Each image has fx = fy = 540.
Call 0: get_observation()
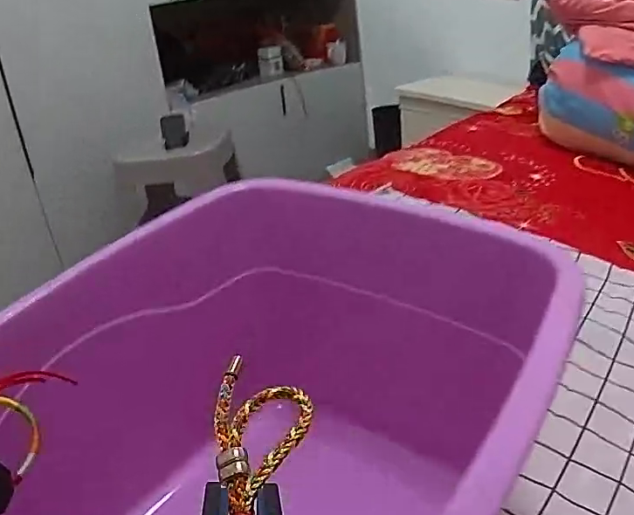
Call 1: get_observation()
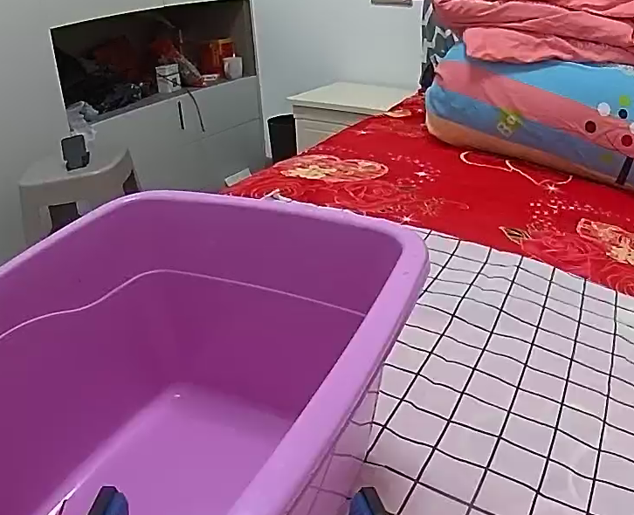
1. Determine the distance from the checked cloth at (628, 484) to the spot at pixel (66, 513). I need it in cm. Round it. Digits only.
47
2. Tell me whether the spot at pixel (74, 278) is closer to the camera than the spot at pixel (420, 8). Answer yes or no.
yes
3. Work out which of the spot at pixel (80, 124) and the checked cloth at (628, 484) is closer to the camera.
checked cloth at (628, 484)
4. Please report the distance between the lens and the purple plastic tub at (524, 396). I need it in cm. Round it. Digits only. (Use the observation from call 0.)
18
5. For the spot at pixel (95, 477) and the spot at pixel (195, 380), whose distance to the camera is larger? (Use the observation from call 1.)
spot at pixel (195, 380)
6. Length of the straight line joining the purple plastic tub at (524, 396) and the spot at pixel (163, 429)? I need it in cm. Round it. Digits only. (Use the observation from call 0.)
26
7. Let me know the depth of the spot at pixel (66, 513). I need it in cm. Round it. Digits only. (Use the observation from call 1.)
34
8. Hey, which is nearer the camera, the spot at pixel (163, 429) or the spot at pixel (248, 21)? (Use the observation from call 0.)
spot at pixel (163, 429)
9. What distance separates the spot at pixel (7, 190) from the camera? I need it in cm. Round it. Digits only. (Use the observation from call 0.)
134
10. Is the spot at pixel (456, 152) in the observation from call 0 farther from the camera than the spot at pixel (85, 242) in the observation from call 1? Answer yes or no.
yes
